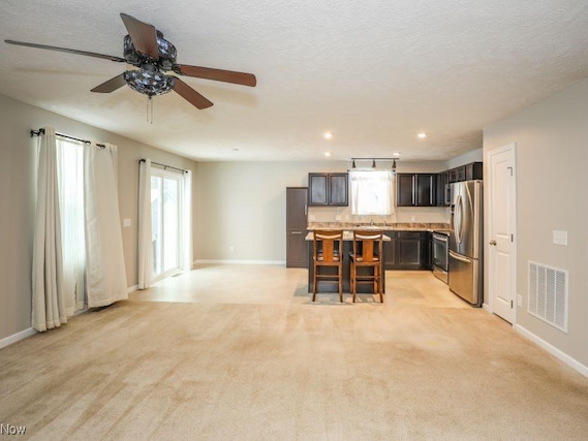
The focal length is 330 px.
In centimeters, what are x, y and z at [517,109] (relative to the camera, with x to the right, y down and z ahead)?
(246, -122, 356)

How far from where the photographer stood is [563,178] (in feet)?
9.67

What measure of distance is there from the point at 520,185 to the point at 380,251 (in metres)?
1.91

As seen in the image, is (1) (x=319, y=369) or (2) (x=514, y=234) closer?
(1) (x=319, y=369)

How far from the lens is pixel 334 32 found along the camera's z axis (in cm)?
203

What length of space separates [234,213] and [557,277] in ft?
20.8

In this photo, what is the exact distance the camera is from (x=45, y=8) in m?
1.85

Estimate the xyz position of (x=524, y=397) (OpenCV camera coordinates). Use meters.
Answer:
(1.69, 1.30, 2.37)

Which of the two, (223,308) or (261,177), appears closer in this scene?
(223,308)

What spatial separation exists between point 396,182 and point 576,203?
4779 mm

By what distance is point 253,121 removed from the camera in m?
4.17

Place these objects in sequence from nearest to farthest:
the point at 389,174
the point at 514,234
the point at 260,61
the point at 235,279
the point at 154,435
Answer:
the point at 154,435 < the point at 260,61 < the point at 514,234 < the point at 235,279 < the point at 389,174

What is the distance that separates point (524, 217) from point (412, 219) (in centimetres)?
417

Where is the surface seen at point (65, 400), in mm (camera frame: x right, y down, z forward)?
(-1627, 1281, 2358)

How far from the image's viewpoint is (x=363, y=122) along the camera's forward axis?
163 inches

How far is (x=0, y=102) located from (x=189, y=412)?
3435 mm

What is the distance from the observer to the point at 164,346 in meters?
3.27

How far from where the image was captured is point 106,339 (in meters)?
3.44

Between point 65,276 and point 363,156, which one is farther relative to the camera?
point 363,156

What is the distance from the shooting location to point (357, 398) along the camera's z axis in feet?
7.78

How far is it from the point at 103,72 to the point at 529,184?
13.8 feet

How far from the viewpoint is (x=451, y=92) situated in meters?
3.06

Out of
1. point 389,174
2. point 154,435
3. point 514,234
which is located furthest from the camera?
point 389,174
